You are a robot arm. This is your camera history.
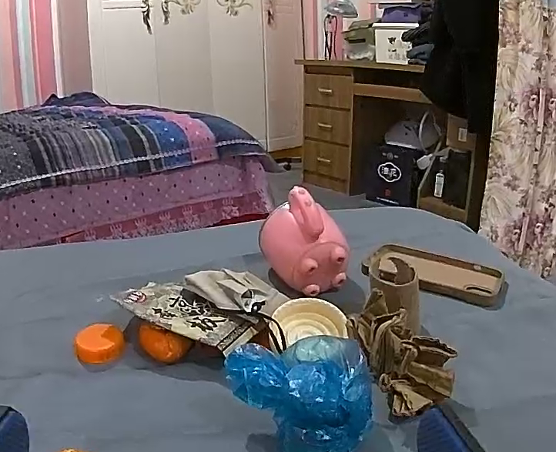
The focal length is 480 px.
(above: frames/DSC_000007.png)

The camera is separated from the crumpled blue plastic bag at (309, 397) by 24.5 cm.
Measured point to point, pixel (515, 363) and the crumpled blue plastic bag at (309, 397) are 20.5 cm apart.
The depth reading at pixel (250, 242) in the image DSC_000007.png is 55.2 cm.
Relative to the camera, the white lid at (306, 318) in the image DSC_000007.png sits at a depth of 37.1 cm.
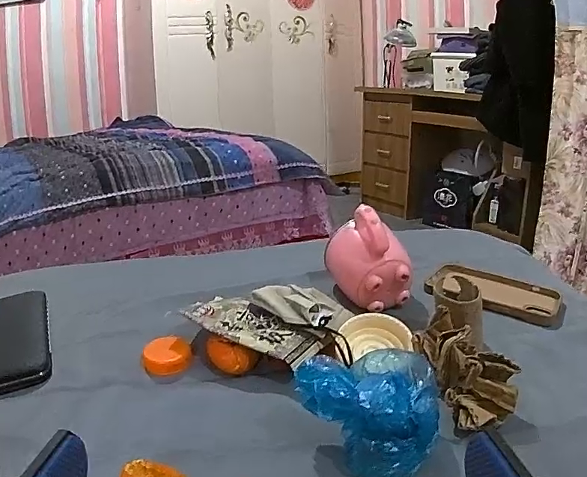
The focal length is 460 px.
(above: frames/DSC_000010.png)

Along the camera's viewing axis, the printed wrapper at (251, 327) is 36.0 cm out.
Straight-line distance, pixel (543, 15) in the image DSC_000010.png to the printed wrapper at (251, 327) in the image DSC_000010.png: 180.6 cm.
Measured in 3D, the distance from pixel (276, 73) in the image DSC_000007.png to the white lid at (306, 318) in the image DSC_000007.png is 306.0 cm.
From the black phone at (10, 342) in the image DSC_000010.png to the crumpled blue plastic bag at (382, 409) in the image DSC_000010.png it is 32.1 cm.
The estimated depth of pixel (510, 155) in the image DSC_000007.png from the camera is 123.3 cm.
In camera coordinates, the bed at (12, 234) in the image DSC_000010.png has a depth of 99.3 cm.
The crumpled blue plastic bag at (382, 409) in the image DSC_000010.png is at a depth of 23.5 cm.
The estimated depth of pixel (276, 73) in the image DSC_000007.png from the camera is 321.2 cm.
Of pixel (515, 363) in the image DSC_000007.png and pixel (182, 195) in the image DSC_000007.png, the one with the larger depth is pixel (182, 195) in the image DSC_000007.png.
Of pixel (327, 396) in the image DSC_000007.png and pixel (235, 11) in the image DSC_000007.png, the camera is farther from pixel (235, 11) in the image DSC_000007.png.
